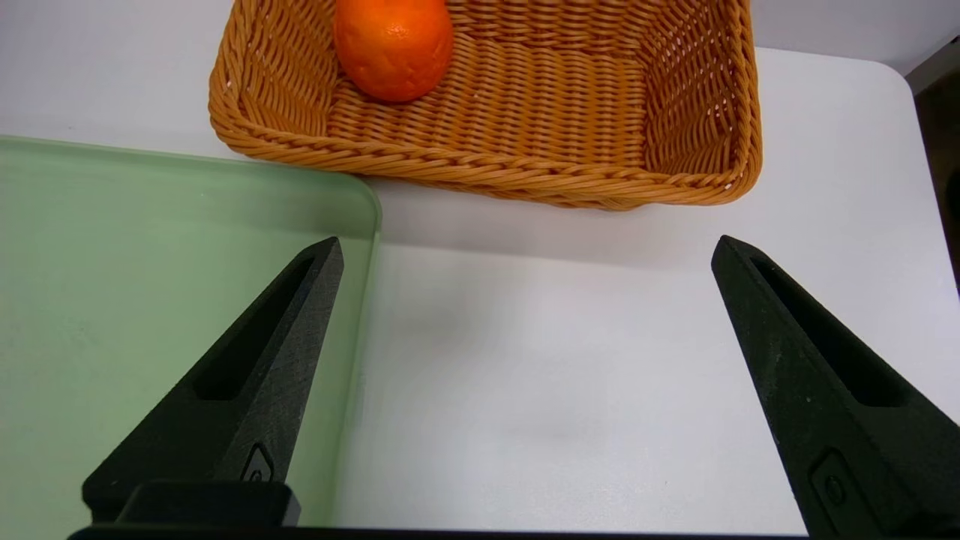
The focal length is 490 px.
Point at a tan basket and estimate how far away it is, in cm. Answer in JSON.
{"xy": [591, 109], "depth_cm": 35.2}
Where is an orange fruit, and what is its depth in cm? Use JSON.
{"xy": [391, 32], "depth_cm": 28.0}
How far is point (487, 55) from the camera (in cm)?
35.9
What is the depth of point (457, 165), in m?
0.25
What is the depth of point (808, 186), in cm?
37.0
